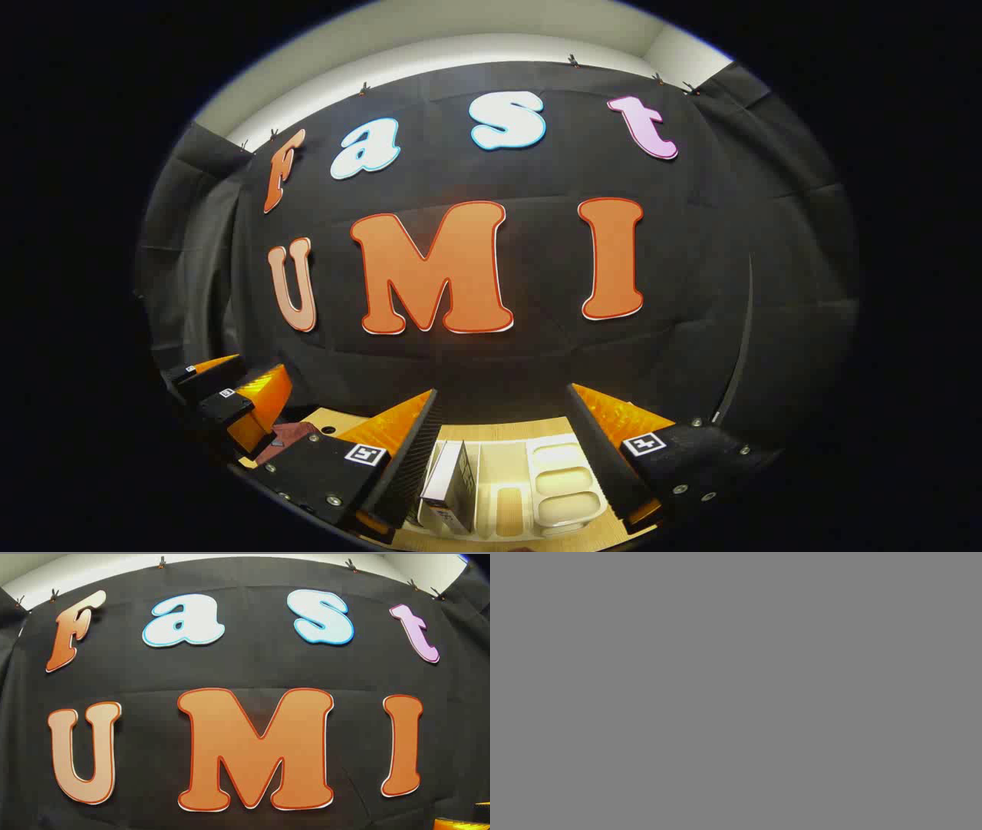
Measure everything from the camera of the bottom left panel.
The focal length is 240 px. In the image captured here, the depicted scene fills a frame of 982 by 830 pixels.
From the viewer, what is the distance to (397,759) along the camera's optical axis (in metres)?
0.486

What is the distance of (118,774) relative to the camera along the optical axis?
50.2 cm

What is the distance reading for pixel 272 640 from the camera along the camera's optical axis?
0.665m

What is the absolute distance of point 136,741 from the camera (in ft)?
1.735

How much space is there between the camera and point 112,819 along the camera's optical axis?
0.465m

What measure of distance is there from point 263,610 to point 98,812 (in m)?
0.846

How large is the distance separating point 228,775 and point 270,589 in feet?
2.235

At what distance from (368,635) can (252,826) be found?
680 mm

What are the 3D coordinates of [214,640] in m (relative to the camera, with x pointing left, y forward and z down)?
(0.078, 0.649, -0.168)

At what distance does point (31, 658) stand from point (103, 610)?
39.6 centimetres

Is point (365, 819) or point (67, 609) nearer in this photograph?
point (365, 819)

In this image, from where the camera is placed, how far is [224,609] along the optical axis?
687 mm

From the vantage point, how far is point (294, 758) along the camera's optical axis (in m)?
0.526

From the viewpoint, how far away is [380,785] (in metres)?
0.486

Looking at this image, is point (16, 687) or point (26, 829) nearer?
point (26, 829)

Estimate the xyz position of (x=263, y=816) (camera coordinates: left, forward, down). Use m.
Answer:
(-0.059, 0.495, 0.337)

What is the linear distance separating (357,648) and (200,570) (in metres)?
0.599

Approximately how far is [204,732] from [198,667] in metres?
0.199

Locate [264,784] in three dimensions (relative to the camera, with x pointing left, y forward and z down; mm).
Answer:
(-53, 505, 240)

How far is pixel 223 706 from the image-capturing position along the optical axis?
561 millimetres
